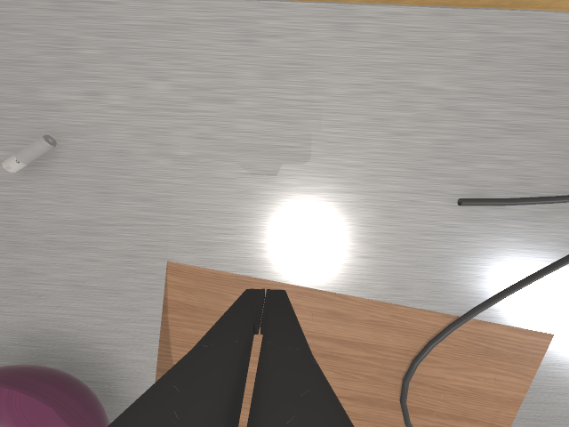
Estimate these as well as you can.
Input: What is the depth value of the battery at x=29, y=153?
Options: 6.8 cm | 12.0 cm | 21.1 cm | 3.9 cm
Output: 21.1 cm
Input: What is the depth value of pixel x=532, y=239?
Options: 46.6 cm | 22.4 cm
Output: 22.4 cm
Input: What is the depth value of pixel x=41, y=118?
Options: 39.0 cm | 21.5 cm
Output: 21.5 cm
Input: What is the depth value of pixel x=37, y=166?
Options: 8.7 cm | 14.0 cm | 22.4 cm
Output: 22.4 cm
